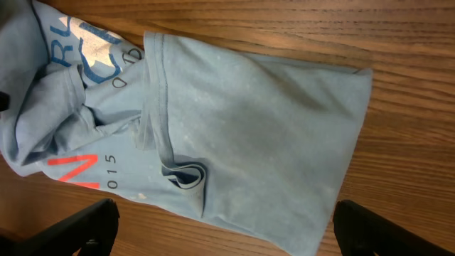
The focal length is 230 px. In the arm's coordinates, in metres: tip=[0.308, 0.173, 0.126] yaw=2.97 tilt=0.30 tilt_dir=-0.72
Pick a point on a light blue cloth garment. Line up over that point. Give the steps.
Light blue cloth garment: at (202, 129)
Spot straight below the gripper: (262, 126)
Offset right in the image ~ -0.056 m
Offset up in the image ~ -0.004 m
Image right, in the arm's axes = (cos(yaw), sin(yaw)) = (cos(2.97), sin(2.97)) = (-0.985, 0.171)
Image up, in the arm's axes = (-sin(yaw), cos(yaw)) = (-0.171, -0.985)
Move = offset right * image right + offset up * image up = -0.056 * (-0.985, 0.171) + (-0.004) * (-0.171, -0.985) = (0.056, -0.006) m
Target = tip + move = (0.308, 0.173) + (0.056, -0.006) = (0.364, 0.167) m
Length of the move = sqrt(0.056**2 + (-0.006)**2) = 0.056 m
Lined up before the move (within 0.02 m)? 0.056 >= 0.02, so no
